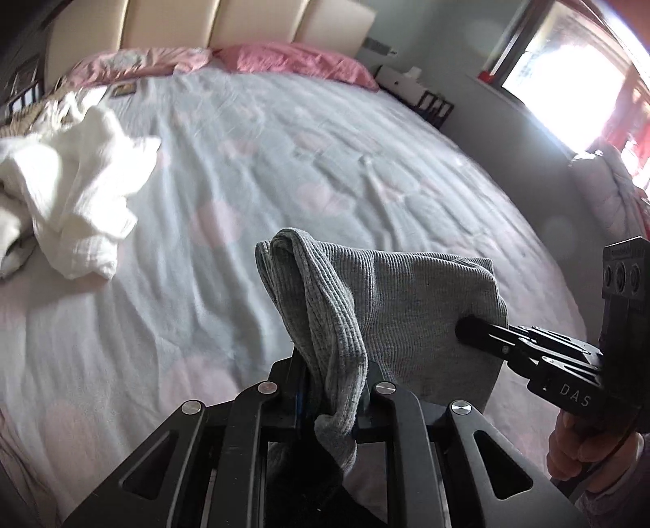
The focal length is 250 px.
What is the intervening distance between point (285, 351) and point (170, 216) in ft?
0.675

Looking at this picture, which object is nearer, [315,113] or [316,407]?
[316,407]

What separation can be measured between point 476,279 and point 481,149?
178.2 cm

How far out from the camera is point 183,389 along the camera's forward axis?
6.60 inches

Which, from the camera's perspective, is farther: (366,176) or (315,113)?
(315,113)

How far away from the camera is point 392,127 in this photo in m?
0.683

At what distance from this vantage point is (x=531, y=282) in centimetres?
46.5

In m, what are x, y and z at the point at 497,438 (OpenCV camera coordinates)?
(0.048, 0.046, 0.047)

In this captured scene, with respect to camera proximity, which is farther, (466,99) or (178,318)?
(466,99)

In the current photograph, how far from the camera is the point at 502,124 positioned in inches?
44.74

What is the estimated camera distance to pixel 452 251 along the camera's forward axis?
39.2cm

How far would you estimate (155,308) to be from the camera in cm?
19.3

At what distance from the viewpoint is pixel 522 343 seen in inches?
4.61

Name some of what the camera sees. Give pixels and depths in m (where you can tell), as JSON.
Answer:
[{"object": "bright window", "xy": [569, 85]}, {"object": "bed cover", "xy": [285, 171], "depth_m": 0.368}]

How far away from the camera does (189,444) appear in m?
0.049

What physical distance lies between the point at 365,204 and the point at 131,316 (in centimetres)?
34.9

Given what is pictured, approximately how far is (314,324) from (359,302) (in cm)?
5.5

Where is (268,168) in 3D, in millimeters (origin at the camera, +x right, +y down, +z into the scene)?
(-87, -165, 360)
